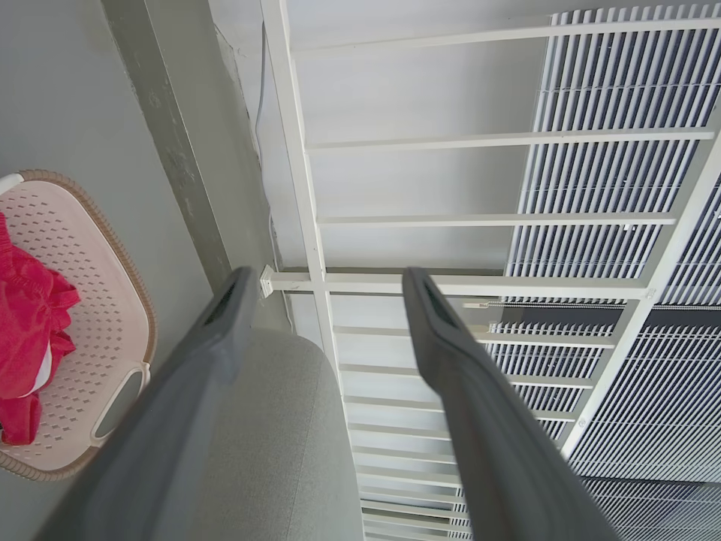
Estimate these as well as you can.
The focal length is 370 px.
the spot at x=16, y=199 or the spot at x=284, y=364 in front	the spot at x=16, y=199
depth of the spot at x=604, y=476	152.1 cm
the spot at x=87, y=142 z-depth	49.1 cm
distance from camera to the spot at x=708, y=127	71.2 cm
the spot at x=599, y=388 camera depth	115.7 cm
the spot at x=284, y=364–the spot at x=604, y=476 distance	151.0 cm
